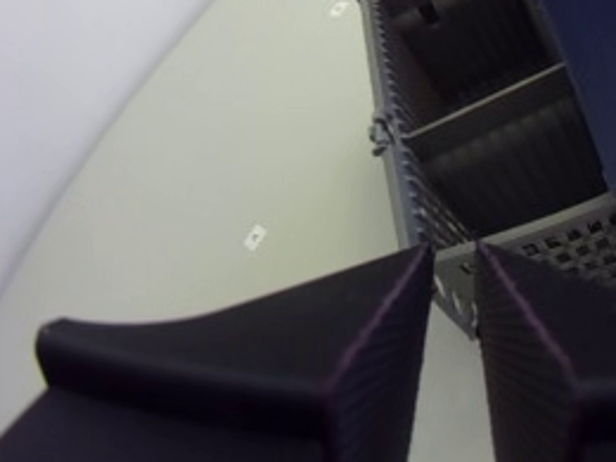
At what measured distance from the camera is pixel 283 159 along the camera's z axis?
418mm

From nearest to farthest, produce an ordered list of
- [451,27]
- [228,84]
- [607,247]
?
[607,247], [451,27], [228,84]

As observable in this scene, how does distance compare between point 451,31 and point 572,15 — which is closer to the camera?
point 572,15

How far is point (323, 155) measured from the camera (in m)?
0.39

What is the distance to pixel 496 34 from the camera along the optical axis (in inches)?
10.05

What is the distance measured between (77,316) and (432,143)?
17.52 inches

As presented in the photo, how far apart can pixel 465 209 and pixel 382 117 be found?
51 mm

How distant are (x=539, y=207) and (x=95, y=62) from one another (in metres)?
0.60

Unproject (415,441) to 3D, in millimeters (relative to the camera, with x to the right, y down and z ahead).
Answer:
(48, 109, 257)

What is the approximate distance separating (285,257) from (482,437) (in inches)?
7.14

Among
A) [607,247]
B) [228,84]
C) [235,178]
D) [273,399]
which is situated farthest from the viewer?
[228,84]

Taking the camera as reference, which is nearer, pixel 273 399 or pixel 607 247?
pixel 273 399

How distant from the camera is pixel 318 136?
0.41 metres

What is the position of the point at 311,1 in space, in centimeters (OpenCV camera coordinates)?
(-0.3, -23.0, 51.1)

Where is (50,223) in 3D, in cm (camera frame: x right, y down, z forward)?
(-33.7, 0.8, 64.7)

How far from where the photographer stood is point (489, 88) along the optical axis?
0.28 m

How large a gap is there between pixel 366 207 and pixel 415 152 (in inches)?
5.91

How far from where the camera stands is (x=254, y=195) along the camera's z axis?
0.42 meters

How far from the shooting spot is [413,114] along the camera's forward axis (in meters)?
0.22

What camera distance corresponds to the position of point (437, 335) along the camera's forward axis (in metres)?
0.28

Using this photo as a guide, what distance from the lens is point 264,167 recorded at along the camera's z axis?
42.7 cm

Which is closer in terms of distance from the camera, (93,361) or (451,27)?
(93,361)

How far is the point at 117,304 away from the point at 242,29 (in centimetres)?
32.1
